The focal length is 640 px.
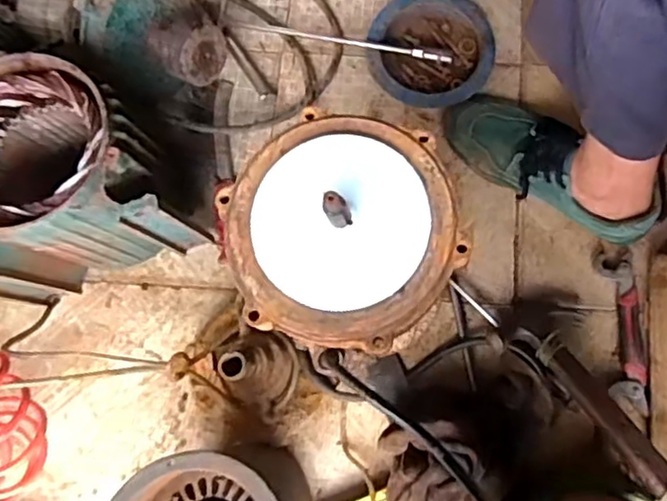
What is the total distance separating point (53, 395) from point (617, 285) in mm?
635

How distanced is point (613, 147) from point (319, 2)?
44.0cm

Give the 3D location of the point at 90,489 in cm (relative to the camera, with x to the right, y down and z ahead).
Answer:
(-25.0, 24.8, 74.0)

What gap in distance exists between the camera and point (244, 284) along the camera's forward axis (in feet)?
1.364

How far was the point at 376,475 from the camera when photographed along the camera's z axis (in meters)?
0.692

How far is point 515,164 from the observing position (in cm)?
66.7

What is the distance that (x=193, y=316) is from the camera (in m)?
0.762

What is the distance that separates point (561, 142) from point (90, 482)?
0.613 meters

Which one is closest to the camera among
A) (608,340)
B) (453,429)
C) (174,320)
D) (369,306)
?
(369,306)

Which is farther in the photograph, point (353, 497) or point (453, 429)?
point (353, 497)

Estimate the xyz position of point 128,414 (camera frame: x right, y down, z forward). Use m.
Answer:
(-0.218, 0.175, 0.753)

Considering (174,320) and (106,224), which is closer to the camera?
(106,224)

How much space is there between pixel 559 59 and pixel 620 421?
357 mm

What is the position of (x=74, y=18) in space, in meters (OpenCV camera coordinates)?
(-0.263, -0.240, 0.684)

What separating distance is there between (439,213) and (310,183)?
8.5 centimetres

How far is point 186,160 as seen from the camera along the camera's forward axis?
77.9 cm

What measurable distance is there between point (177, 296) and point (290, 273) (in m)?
0.396

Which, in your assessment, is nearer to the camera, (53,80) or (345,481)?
(53,80)

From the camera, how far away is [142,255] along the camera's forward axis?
75.5 centimetres

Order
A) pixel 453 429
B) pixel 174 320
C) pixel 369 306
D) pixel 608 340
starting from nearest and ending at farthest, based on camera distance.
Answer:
pixel 369 306 < pixel 453 429 < pixel 608 340 < pixel 174 320

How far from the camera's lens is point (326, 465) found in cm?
71.7

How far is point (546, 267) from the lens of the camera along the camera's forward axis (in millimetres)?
712

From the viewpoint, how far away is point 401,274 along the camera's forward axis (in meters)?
0.398
